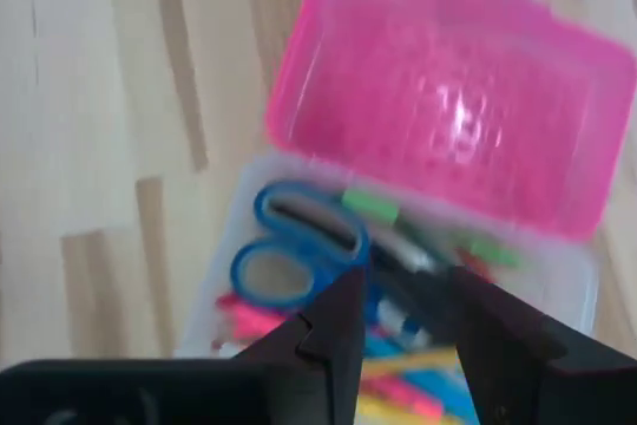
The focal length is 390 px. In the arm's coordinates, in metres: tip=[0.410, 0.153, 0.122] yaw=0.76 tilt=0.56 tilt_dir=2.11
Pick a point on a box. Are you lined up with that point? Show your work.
Box: pixel (559, 300)
Going straight down, the gripper lands at: (358, 284)
Gap right in the image ≈ 0.138 m
Gap up in the image ≈ -0.010 m
Image right, in the arm's axes = (cos(yaw), sin(yaw)) = (cos(0.76), sin(0.76)) = (0.725, 0.689)
Image up, in the arm's axes = (-sin(yaw), cos(yaw)) = (-0.689, 0.725)
Move = gap right × image right + gap up × image up = 0.138 × (0.725, 0.689) + (-0.010) × (-0.689, 0.725) = (0.107, 0.088) m
Goal = tip + move = (0.410, 0.153) + (0.107, 0.088) = (0.517, 0.241) m
Distance to move = √(0.107² + 0.088²) = 0.139 m
Lined up (within 0.02 m)? 0.139 ≥ 0.02, so no
